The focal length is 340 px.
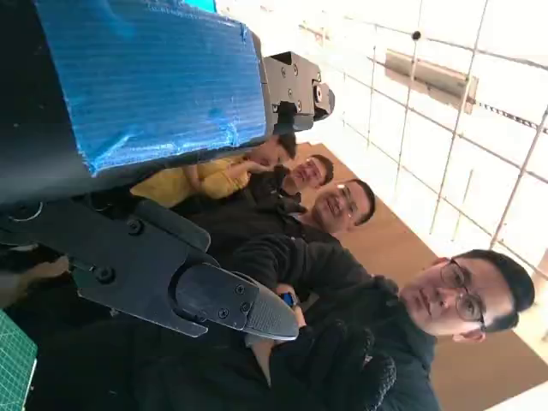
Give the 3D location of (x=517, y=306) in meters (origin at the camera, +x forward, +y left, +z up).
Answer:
(0.613, -0.451, -0.182)

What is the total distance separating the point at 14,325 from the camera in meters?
0.483

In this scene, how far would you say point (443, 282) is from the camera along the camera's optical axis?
647mm

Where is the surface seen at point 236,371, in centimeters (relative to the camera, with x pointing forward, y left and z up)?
(56.7, 6.1, -27.8)

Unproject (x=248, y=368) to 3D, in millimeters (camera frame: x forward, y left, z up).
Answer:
(567, 41, -273)

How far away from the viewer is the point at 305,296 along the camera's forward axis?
79.3 centimetres

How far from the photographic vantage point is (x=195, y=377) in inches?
21.99

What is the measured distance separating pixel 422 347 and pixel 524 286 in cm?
21.7

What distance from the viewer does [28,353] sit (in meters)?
0.496

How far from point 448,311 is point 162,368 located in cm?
53.1

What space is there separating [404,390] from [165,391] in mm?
411

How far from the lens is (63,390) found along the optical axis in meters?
0.565

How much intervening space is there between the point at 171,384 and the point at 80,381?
0.549 ft

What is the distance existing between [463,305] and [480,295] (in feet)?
0.116

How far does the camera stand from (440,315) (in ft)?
2.088

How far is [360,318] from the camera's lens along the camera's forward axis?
70.2 centimetres

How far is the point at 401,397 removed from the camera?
22.67 inches
